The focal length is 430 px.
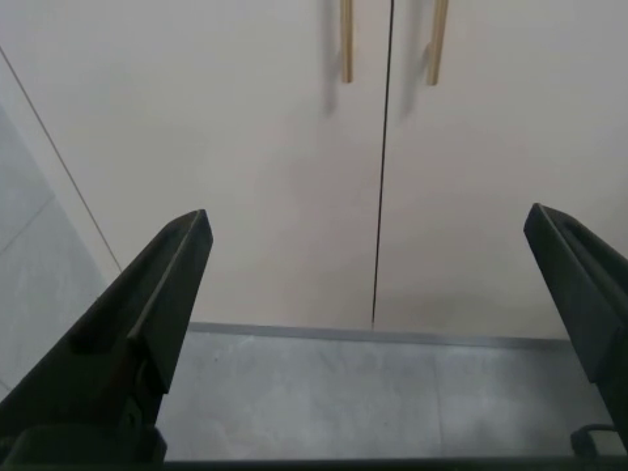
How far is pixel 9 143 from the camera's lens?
21.25 inches

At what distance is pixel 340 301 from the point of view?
0.710 m

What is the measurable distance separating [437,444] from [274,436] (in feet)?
0.949

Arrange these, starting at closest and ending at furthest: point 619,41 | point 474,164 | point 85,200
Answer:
point 619,41
point 474,164
point 85,200

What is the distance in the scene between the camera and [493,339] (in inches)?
32.86

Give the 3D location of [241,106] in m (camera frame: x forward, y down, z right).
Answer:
(0.481, -0.143, -0.080)

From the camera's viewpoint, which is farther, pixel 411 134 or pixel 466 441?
pixel 466 441

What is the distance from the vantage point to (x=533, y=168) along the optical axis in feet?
1.601

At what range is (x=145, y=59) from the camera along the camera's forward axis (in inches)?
17.96

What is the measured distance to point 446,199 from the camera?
53.6 centimetres

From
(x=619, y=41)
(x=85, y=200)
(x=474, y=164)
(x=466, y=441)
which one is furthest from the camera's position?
(x=466, y=441)

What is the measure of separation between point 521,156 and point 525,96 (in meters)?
0.075

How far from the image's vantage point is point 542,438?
717mm

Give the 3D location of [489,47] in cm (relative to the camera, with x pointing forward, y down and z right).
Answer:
(40.2, -18.1, 16.9)

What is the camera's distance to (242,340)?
0.920 metres

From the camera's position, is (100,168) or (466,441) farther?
(466,441)

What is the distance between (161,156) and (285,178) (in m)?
0.155

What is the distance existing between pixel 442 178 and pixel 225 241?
320 millimetres

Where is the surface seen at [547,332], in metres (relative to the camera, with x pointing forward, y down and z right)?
(0.705, 0.166, 0.399)

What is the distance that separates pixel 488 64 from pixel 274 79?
0.713 ft

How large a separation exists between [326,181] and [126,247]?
34.4 centimetres

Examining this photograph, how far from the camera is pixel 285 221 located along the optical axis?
1.956 feet
